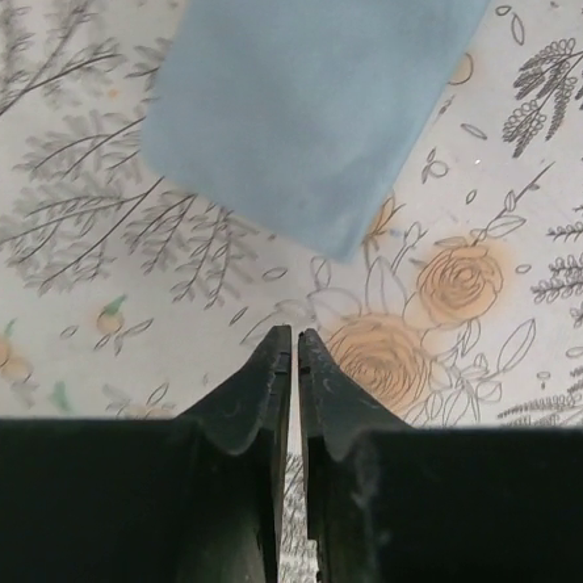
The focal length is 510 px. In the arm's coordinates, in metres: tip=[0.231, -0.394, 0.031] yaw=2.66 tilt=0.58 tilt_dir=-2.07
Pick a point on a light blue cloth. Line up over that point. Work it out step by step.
Light blue cloth: pixel (305, 71)
Spot straight below the gripper: (293, 315)
Gap right in the picture ≈ 0.002 m
Gap up in the picture ≈ 0.074 m
Picture right, in the arm's axes = (cos(yaw), sin(yaw)) = (cos(2.66), sin(2.66)) = (-0.886, 0.463)
Picture up, in the arm's axes = (-sin(yaw), cos(yaw)) = (-0.463, -0.886)
Move = gap right * picture right + gap up * picture up = 0.002 * (-0.886, 0.463) + 0.074 * (-0.463, -0.886) = (-0.036, -0.065) m
Target = tip + move = (0.231, -0.394) + (-0.036, -0.065) = (0.195, -0.459) m
Distance to move = sqrt((-0.036)^2 + (-0.065)^2) = 0.074 m
Lined up already (within 0.02 m)? 0.074 >= 0.02, so no
